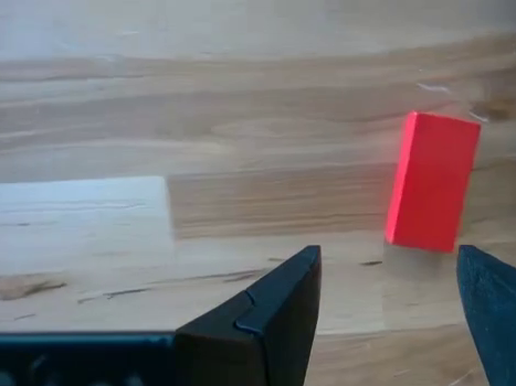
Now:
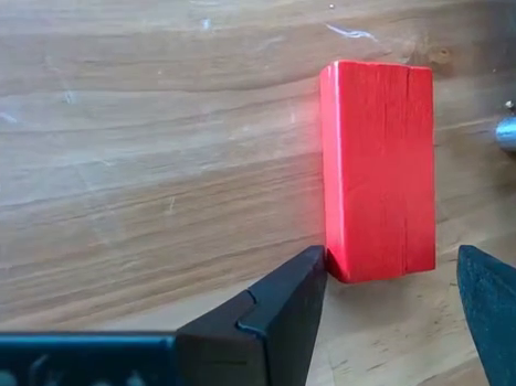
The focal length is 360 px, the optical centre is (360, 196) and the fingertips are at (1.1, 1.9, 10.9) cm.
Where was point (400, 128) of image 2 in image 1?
[449, 159]
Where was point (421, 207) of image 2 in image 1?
[451, 210]
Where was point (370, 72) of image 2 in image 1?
[436, 121]
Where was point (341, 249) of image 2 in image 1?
[394, 225]
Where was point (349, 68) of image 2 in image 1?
[423, 118]
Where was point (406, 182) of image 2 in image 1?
[445, 190]
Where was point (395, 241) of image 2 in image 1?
[429, 228]
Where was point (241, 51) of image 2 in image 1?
[358, 98]
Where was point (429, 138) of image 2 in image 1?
[468, 164]
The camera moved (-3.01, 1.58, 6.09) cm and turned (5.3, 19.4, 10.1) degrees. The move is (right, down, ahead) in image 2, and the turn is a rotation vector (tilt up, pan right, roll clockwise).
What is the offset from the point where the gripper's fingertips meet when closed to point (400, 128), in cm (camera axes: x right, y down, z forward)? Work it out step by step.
Same point in image 1: (449, 159)
Lens distortion: small
With the camera's turn undone = (449, 159) rotated by (-5.3, -19.4, -10.1) degrees = (321, 189)
Shift in x = 321 - 400 = -79 px
Pixels from centre = 321 - 360 = -39 px
Depth = (focal length * move right - pixels from centre * move ahead) / shift = (360 * (-3.01) - (-39) * 6.09) / (-79) = (-1083.6 - (-237.51)) / (-79) = -846.09 / (-79) = 10.7 cm
Right of the camera = (x - centre x) * depth / focal length = (400 - 360) * 10.7 / 360 = 1.2 cm
Down from the camera = (y - centre y) * depth / focal length = (128 - 196) * 10.7 / 360 = -2.0 cm
From the fingertips = (right, down, depth) - fingertips = (1.2, -2.0, 10.7) - (1.1, 1.9, 10.9) = (0.1, -3.9, -0.2) cm
Would closing now pinch that exact spot? no
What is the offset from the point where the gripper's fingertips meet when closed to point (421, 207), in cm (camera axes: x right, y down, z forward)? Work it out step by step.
Same point in image 1: (451, 210)
Lens distortion: small
With the camera's turn undone = (451, 210) rotated by (-5.3, -19.4, -10.1) degrees = (332, 238)
Shift in x = 332 - 421 = -89 px
Pixels from centre = 332 - 360 = -28 px
Depth = (focal length * move right - pixels from centre * move ahead) / shift = (360 * (-3.01) - (-28) * 6.09) / (-89) = (-1083.6 - (-170.52)) / (-89) = -913.08 / (-89) = 10.3 cm
Right of the camera = (x - centre x) * depth / focal length = (421 - 360) * 10.3 / 360 = 1.7 cm
Down from the camera = (y - centre y) * depth / focal length = (207 - 196) * 10.3 / 360 = 0.3 cm
From the fingertips = (right, down, depth) - fingertips = (1.7, 0.3, 10.3) - (1.1, 1.9, 10.9) = (0.6, -1.6, -0.6) cm
Would closing now pinch that exact spot? maybe
